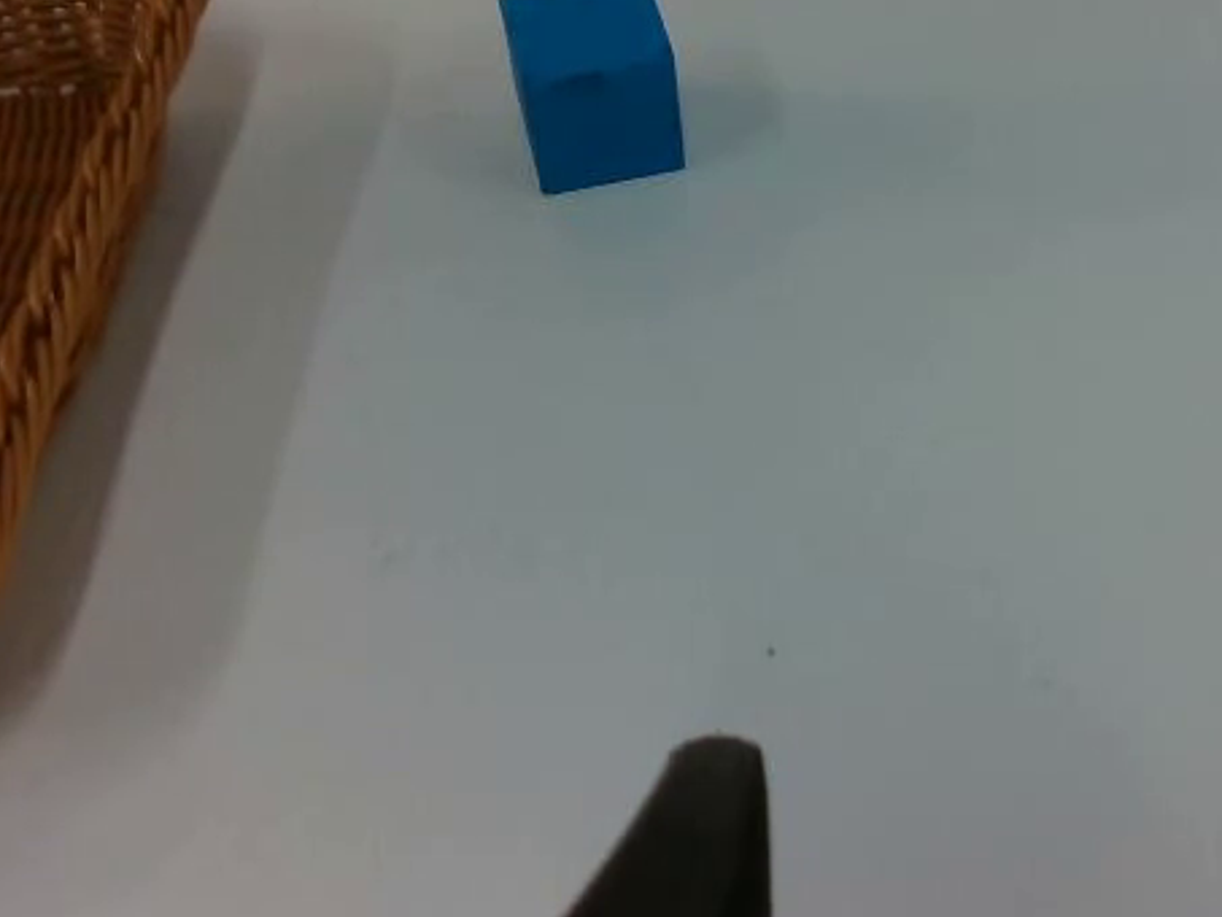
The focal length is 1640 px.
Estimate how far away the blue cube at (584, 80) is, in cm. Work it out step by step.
True size ≈ 5.0 cm
Endpoints: (519, 93), (673, 64)
Size in the image = sqrt((673 - 519)^2 + (93 - 64)^2) = 157 px
Depth = focal length * true size / size in the image = 1640 * 5.0 / 157 = 52.2 cm
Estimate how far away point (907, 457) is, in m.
0.486
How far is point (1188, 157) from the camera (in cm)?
57.0
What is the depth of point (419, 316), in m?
0.523
